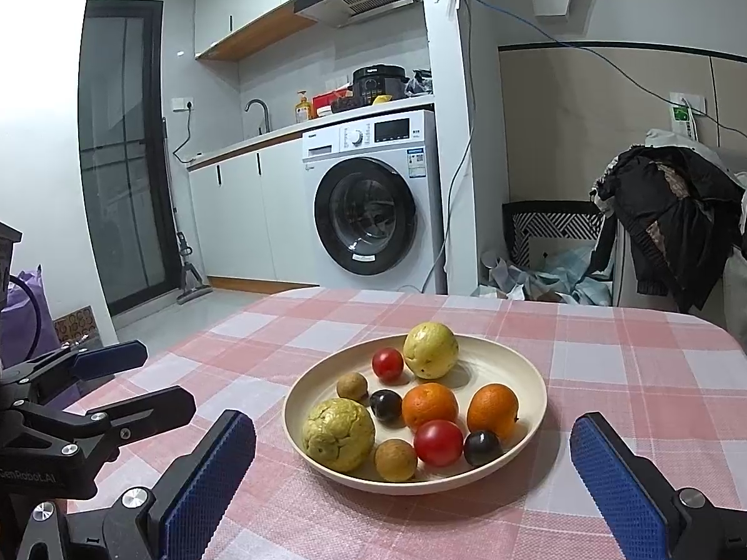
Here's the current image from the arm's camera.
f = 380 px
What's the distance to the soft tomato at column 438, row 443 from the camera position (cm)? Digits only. 22.2
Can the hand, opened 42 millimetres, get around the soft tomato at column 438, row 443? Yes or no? Yes
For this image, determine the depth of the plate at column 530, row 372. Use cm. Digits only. 28.8
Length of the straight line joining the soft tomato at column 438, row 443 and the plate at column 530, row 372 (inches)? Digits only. 4.2
